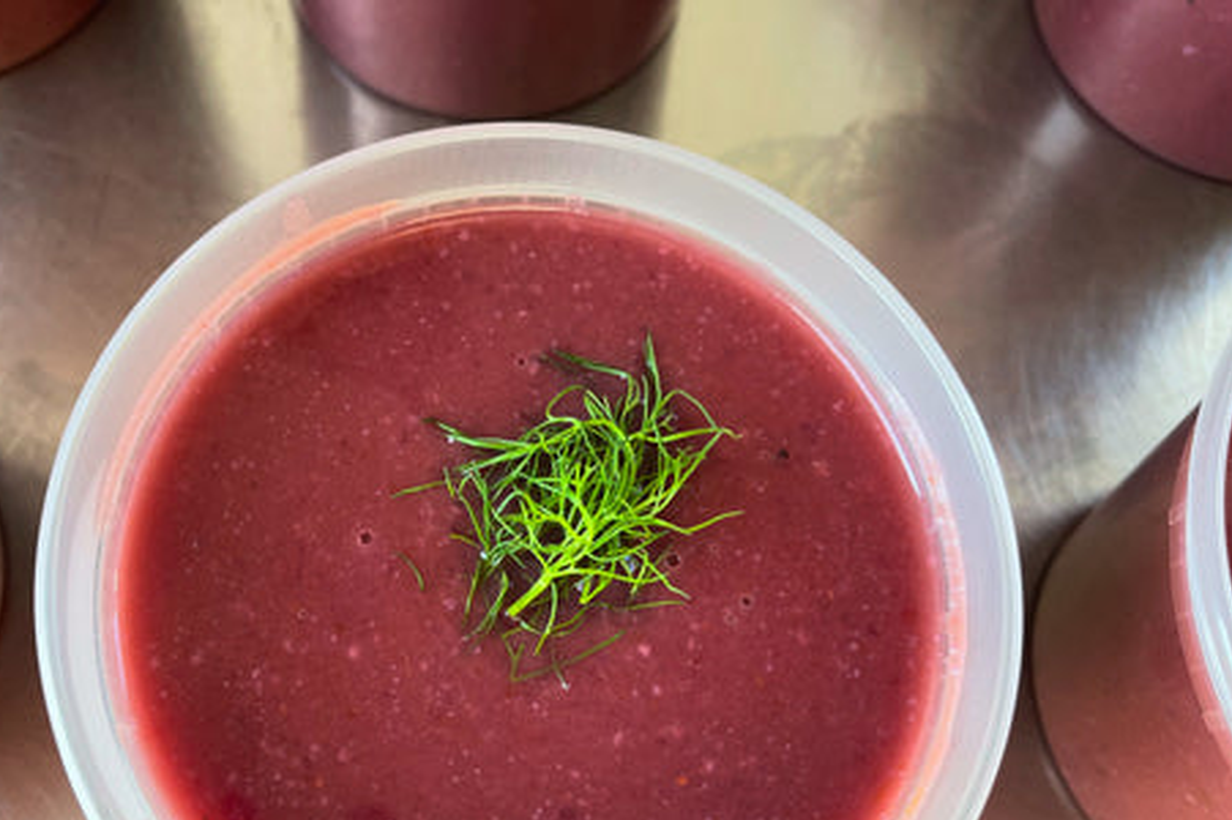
Can you tell how far the beet soup at (430, 714) is from the camera? Give it in mm. No need to be exact. Return JSON.
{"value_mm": 267}
Determine whether the fresh dill garnish at (577, 507) is narrower than 20 millimetres. Return JSON.
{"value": false}
How far does the beet soup at (430, 714) sit from the fresh dill garnish at (577, 507)? Give it in mm. No need to be exact. Return JSON.
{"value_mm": 31}
